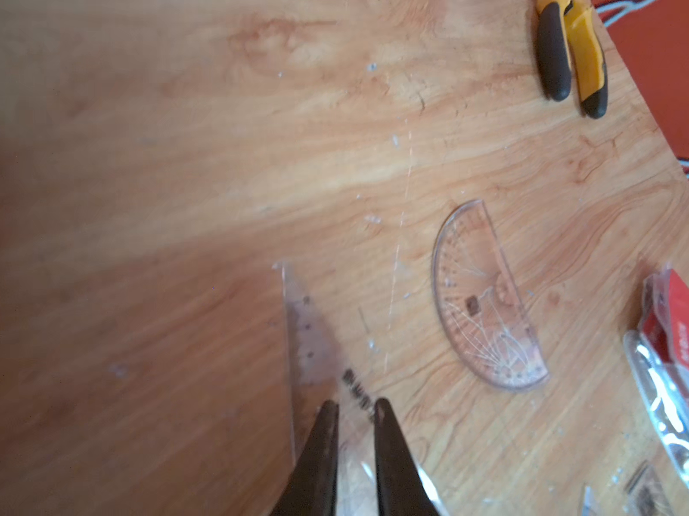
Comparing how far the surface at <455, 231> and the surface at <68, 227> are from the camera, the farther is the surface at <455, 231>.
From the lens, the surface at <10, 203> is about 9.4 cm away.
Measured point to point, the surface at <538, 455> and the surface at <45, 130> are 24.3 cm apart.
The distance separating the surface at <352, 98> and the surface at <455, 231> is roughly 8.6 cm.
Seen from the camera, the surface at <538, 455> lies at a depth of 14.4 cm.
